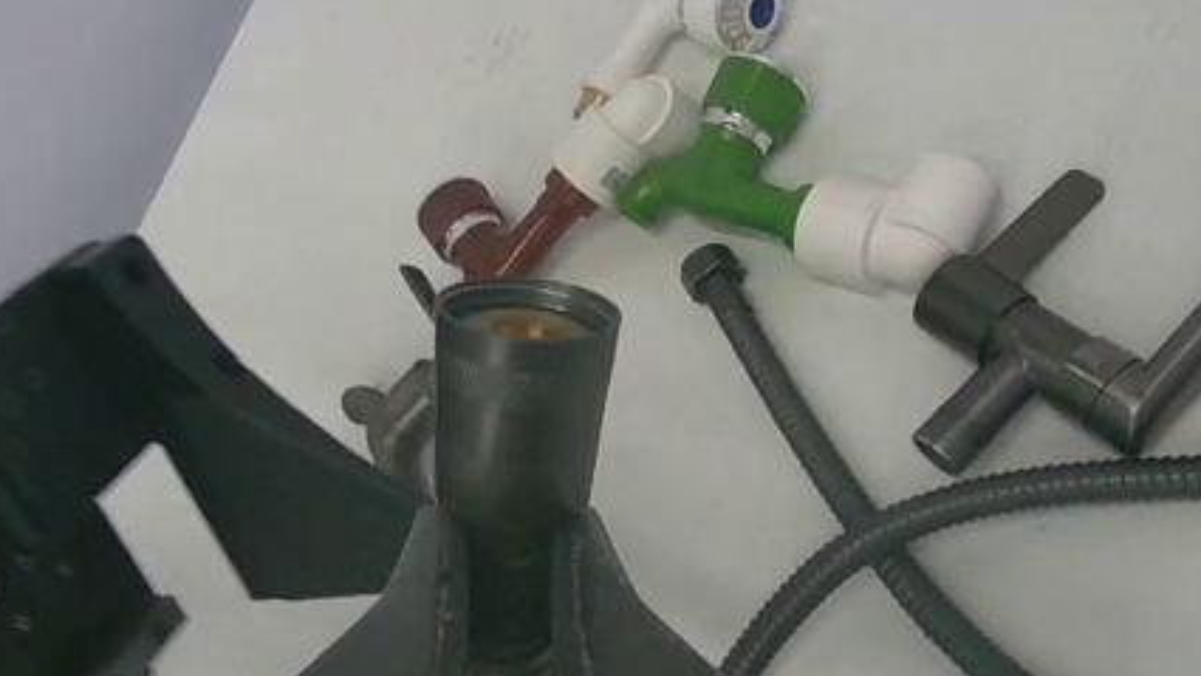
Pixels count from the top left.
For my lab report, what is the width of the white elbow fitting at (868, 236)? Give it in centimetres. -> approx. 3.9 cm
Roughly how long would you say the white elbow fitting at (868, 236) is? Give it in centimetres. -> approx. 6.9 cm
